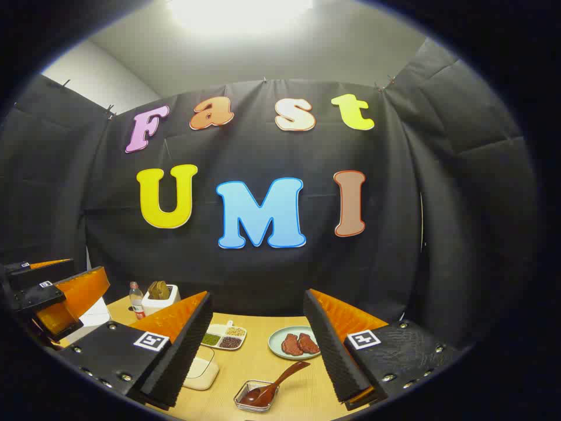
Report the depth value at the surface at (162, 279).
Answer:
That's 0.672 metres.
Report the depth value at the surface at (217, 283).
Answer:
That's 0.691 metres.
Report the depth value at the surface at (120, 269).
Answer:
That's 0.633 metres.
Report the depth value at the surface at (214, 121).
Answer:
That's 0.761 metres.
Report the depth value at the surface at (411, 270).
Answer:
That's 0.693 metres.
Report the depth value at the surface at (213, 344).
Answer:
That's 0.444 metres.
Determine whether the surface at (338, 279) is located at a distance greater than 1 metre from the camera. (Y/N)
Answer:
N
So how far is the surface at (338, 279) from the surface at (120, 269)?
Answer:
Around 1.032 metres.
